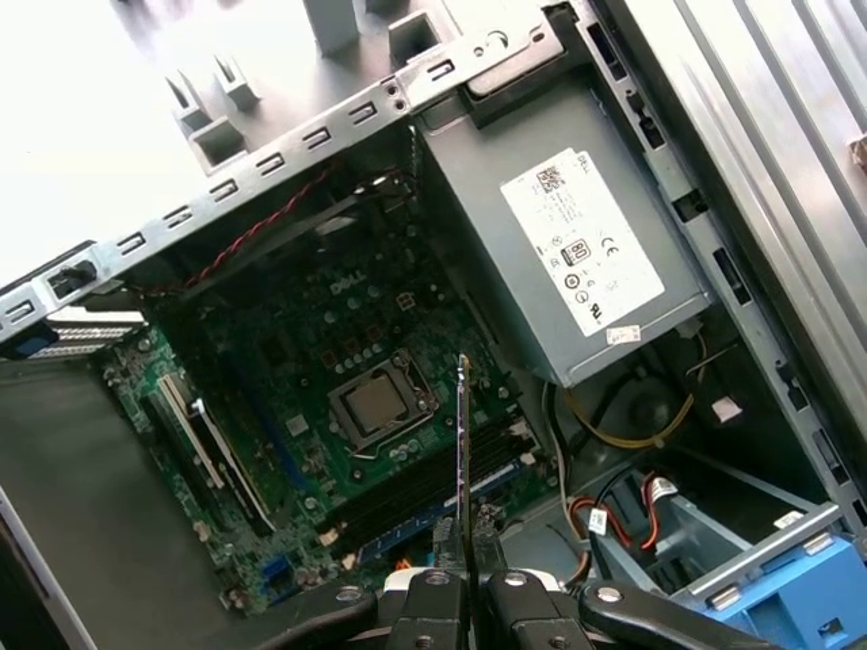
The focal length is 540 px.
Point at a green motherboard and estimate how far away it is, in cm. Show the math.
Pixel: (290, 402)
Endpoints: (172, 488), (483, 334)
Size in pixels = √((483 − 172)² + (488 − 334)²) = 347 px
Real size ≈ 24.4 cm
Depth = focal length × real size / size in pixels = 540 × 24.4 / 347 = 38.0 cm
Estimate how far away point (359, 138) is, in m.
0.22
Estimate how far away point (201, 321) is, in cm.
36.7
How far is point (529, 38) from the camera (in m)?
0.23
